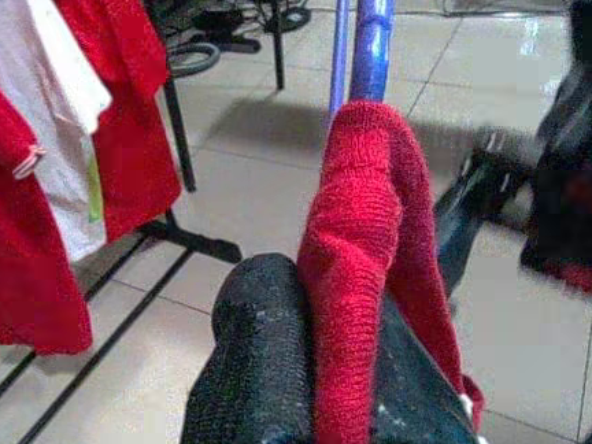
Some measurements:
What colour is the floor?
Light grey

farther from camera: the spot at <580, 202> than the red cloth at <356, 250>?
yep

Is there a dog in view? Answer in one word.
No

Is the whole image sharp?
No, the dark shapes on the right side are blurred.

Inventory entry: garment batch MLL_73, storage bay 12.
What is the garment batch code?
The garment batch code is MLL_73.

